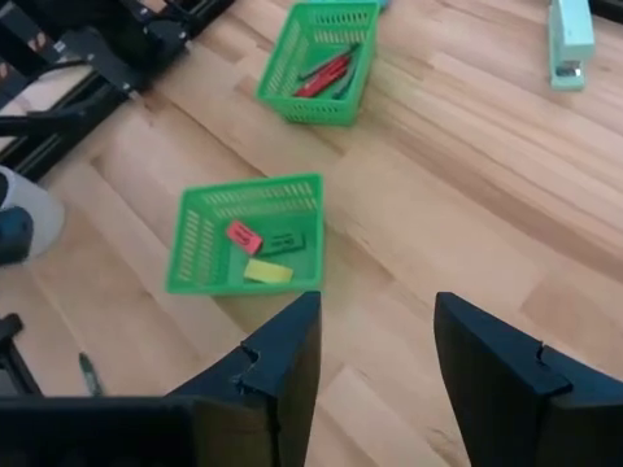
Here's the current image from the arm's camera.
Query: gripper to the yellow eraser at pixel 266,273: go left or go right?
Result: Left!
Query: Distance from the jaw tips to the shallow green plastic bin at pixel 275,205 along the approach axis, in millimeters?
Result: The shallow green plastic bin at pixel 275,205 is 337 millimeters ahead.
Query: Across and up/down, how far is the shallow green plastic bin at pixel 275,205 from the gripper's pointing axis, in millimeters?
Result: The sideways and vertical offset from the gripper's axis to the shallow green plastic bin at pixel 275,205 is 81 millimeters left and 72 millimeters down.
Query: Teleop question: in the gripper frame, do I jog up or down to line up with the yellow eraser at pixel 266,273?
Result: For pointing at the yellow eraser at pixel 266,273, the required vertical shift in the gripper frame is down.
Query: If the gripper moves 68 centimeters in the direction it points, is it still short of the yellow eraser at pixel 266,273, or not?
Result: no
